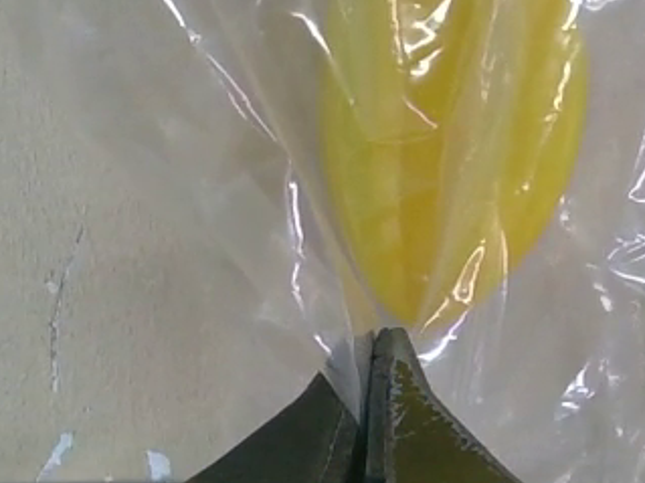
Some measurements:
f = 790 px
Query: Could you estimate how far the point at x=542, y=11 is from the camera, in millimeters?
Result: That's 158 millimeters.
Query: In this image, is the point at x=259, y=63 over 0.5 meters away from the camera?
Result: No.
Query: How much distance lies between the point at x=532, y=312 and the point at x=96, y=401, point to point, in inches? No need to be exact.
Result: About 4 inches, straight-line.
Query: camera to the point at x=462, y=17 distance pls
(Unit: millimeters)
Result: 151 millimeters.
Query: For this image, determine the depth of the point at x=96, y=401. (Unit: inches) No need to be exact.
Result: The camera is 7 inches from the point at x=96, y=401.
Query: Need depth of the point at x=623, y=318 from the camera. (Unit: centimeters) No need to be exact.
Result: Roughly 22 centimeters from the viewpoint.
